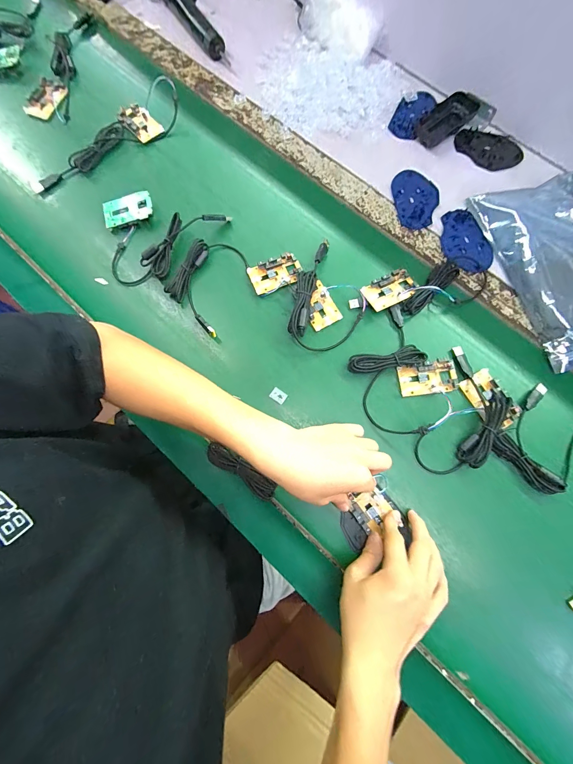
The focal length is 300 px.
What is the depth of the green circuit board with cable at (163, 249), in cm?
45.7
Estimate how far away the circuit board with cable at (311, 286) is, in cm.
42.8
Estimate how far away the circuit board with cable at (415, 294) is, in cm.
42.9
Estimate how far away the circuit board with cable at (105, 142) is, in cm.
49.7
